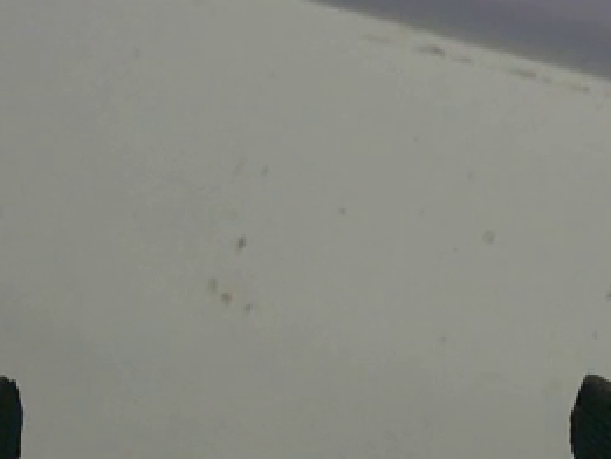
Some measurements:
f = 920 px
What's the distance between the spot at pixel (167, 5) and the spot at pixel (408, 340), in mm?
279 millimeters
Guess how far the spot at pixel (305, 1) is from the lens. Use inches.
26.0 inches
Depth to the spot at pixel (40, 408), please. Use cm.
47.9 centimeters
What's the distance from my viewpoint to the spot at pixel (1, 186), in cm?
53.7 centimeters
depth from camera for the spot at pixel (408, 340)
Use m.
0.545 meters
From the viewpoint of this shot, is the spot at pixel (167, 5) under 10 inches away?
No
